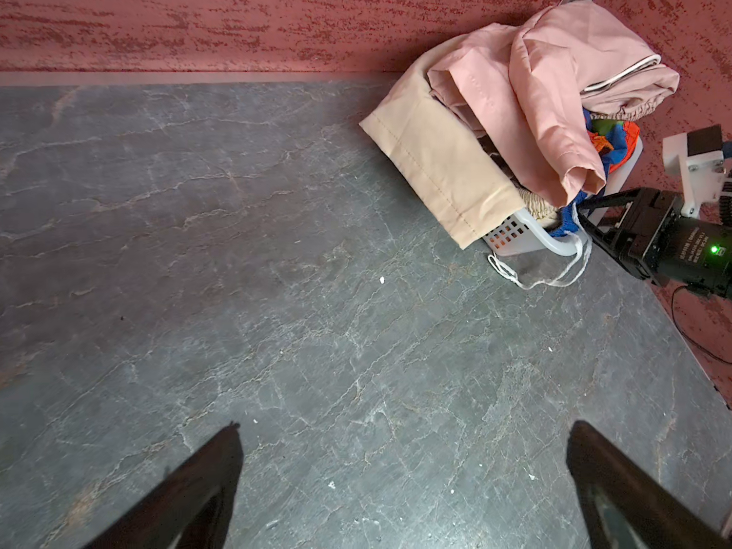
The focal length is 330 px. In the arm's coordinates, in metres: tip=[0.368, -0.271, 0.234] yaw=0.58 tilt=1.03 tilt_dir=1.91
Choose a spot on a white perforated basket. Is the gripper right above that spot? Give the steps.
White perforated basket: at (524, 239)
Where the gripper would land: (301, 450)
Gap right in the picture ≈ 0.221 m
Gap up in the picture ≈ 0.203 m
Picture right, in the arm's axes = (cos(yaw), sin(yaw)) = (cos(0.58), sin(0.58)) = (0.836, 0.548)
Picture up, in the arm's axes = (-sin(yaw), cos(yaw)) = (-0.548, 0.836)
Move = gap right × picture right + gap up × picture up = 0.221 × (0.836, 0.548) + 0.203 × (-0.548, 0.836) = (0.074, 0.291) m
Target = tip + move = (0.368, -0.271) + (0.074, 0.291) = (0.442, 0.020) m
Length of the move = √(0.074² + 0.291²) = 0.300 m
Lined up (within 0.02 m)? 0.300 ≥ 0.02, so no
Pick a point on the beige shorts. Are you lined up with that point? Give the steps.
Beige shorts: at (437, 166)
Where the gripper would land: (301, 450)
Gap right in the picture ≈ 0.093 m
Gap up in the picture ≈ 0.245 m
Picture right, in the arm's axes = (cos(yaw), sin(yaw)) = (cos(0.58), sin(0.58)) = (0.836, 0.548)
Picture up, in the arm's axes = (-sin(yaw), cos(yaw)) = (-0.548, 0.836)
Move = gap right × picture right + gap up × picture up = 0.093 × (0.836, 0.548) + 0.245 × (-0.548, 0.836) = (-0.057, 0.256) m
Target = tip + move = (0.368, -0.271) + (-0.057, 0.256) = (0.311, -0.015) m
Length of the move = √((-0.057)² + 0.256²) = 0.262 m
Lined up (within 0.02 m)? 0.262 ≥ 0.02, so no
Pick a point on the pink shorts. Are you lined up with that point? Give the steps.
Pink shorts: at (538, 91)
Where the gripper would land: (301, 450)
Gap right in the picture ≈ 0.165 m
Gap up in the picture ≈ 0.289 m
Picture right, in the arm's axes = (cos(yaw), sin(yaw)) = (cos(0.58), sin(0.58)) = (0.836, 0.548)
Picture up, in the arm's axes = (-sin(yaw), cos(yaw)) = (-0.548, 0.836)
Move = gap right × picture right + gap up × picture up = 0.165 × (0.836, 0.548) + 0.289 × (-0.548, 0.836) = (-0.020, 0.332) m
Target = tip + move = (0.368, -0.271) + (-0.020, 0.332) = (0.348, 0.061) m
Length of the move = √((-0.020)² + 0.332²) = 0.333 m
Lined up (within 0.02 m)? 0.333 ≥ 0.02, so no
